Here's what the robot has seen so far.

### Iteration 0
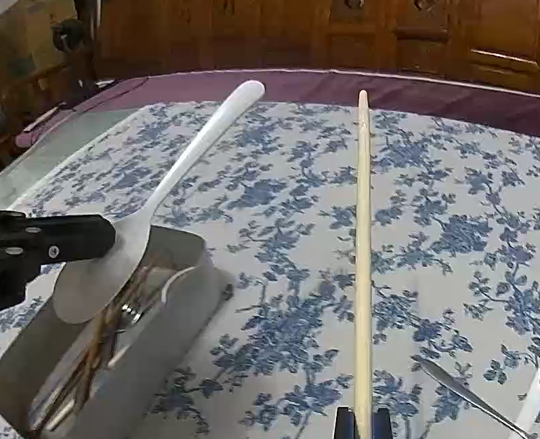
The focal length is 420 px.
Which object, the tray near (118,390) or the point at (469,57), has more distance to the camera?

the point at (469,57)

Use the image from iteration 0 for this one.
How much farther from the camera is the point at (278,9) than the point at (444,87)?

30.9 cm

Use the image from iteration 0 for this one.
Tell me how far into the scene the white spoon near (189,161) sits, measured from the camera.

21.2 cm


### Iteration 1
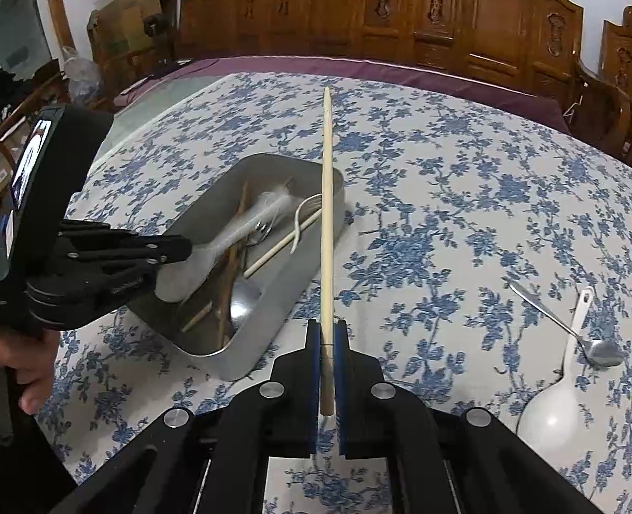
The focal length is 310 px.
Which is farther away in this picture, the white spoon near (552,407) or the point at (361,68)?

the point at (361,68)

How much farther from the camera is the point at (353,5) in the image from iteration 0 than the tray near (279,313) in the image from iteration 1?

96.2 cm

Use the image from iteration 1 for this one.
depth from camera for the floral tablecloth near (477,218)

29.8 cm


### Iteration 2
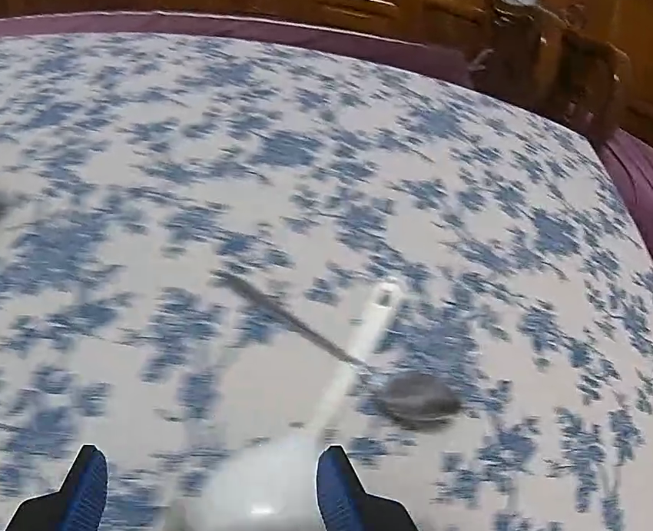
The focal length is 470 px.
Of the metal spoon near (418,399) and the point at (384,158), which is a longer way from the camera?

the point at (384,158)

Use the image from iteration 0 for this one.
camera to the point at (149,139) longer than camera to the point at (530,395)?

yes

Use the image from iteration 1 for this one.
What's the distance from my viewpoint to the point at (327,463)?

17.1 cm

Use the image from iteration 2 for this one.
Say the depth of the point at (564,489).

20.2 cm

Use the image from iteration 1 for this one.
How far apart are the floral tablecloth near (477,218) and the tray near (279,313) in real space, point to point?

23.1 cm

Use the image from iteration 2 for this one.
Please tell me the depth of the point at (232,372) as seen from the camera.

21.6 cm

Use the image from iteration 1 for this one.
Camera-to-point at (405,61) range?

100.7 cm

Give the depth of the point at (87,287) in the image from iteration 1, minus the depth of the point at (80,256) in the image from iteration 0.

-6.4 cm

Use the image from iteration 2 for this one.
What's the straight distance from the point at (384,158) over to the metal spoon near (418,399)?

23.5 cm

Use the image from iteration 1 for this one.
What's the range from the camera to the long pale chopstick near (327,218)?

15.6 cm

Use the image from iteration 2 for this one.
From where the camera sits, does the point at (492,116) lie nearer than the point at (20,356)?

no

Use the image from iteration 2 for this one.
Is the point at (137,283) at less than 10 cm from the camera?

no

